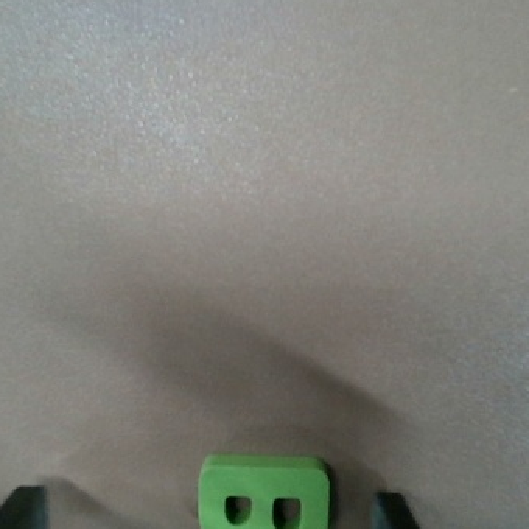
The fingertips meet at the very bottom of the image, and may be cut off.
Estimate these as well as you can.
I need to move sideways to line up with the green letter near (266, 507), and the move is 1.5 cm to the right.
